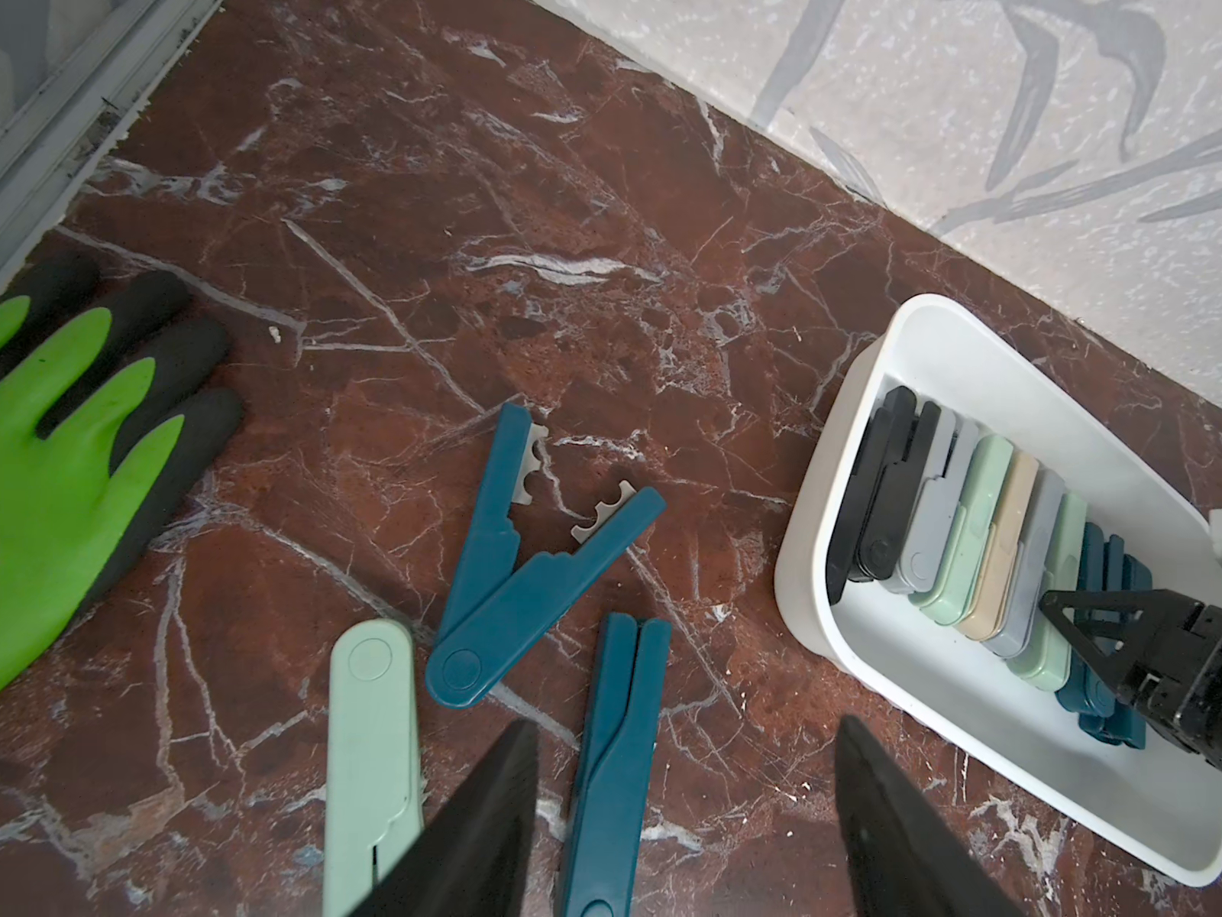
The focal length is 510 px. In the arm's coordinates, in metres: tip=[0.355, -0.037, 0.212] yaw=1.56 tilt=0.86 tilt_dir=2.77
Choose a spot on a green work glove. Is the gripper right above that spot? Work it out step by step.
Green work glove: pixel (85, 441)
Spot straight below the gripper: (542, 675)
Offset right in the picture ≈ -0.193 m
Offset up in the picture ≈ 0.090 m
Picture right, in the arm's axes = (cos(yaw), sin(yaw)) = (cos(1.56), sin(1.56)) = (0.011, 1.000)
Picture up, in the arm's axes = (-sin(yaw), cos(yaw)) = (-1.000, 0.011)
Move = offset right × picture right + offset up × picture up = -0.193 × (0.011, 1.000) + 0.090 × (-1.000, 0.011) = (-0.092, -0.192) m
Goal = tip + move = (0.355, -0.037) + (-0.092, -0.192) = (0.263, -0.229) m
Distance to move = √((-0.092)² + (-0.192)²) = 0.213 m
Lined up (within 0.02 m)? 0.213 ≥ 0.02, so no
